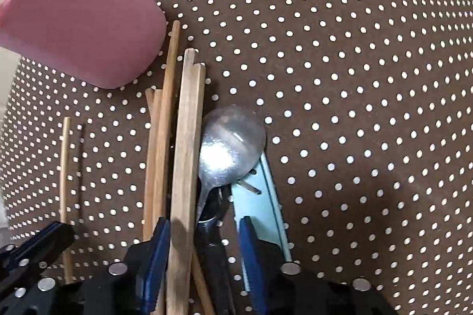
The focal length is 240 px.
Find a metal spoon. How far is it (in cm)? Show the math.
Location: (232, 145)
Edge pixels: (199, 160), (255, 166)
Size in pixels = √((255 - 199)² + (166 - 160)²) = 56 px
Actual size ≈ 3.2 cm
Distance = focal length × actual size / size in pixels = 240 × 3.2 / 56 = 13.7 cm
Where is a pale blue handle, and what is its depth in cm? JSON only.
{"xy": [265, 203], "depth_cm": 13.3}
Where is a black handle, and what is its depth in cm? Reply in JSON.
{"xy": [222, 290], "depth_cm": 13.9}
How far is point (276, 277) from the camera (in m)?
0.08
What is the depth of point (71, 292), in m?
0.07
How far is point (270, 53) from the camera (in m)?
0.14
